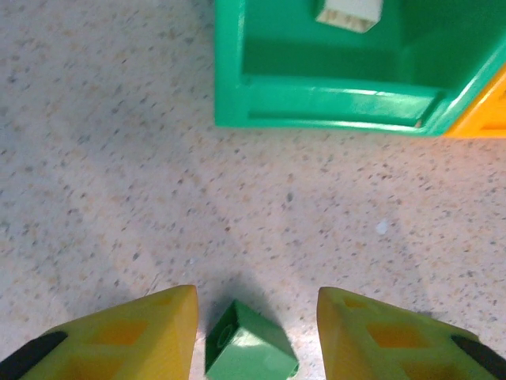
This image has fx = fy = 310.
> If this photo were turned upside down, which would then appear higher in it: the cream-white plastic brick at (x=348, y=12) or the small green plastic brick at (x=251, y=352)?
the small green plastic brick
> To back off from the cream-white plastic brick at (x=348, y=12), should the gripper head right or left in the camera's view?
left
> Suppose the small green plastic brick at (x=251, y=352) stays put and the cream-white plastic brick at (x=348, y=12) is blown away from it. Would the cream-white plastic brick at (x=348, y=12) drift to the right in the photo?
yes
